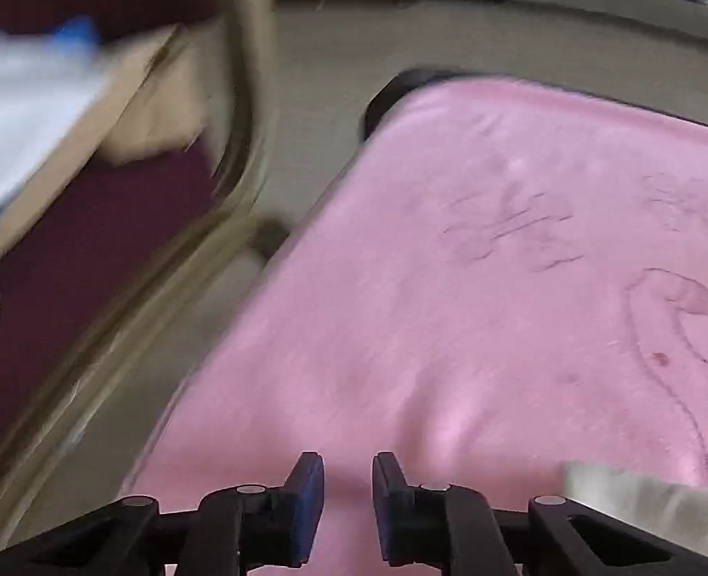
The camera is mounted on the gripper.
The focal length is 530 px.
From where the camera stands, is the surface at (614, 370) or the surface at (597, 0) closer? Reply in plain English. It looks like the surface at (614, 370) is nearer.
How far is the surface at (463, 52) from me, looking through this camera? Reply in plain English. It's about 1479 millimeters away.
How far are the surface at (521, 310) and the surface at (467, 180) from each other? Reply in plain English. They're about 103 millimeters apart.
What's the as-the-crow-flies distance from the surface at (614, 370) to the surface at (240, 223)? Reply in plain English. About 208 millimeters, straight-line.
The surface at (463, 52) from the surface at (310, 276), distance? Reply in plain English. Looks like 1465 millimeters.
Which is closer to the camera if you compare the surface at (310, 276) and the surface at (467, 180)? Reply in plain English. Looks like the surface at (310, 276).
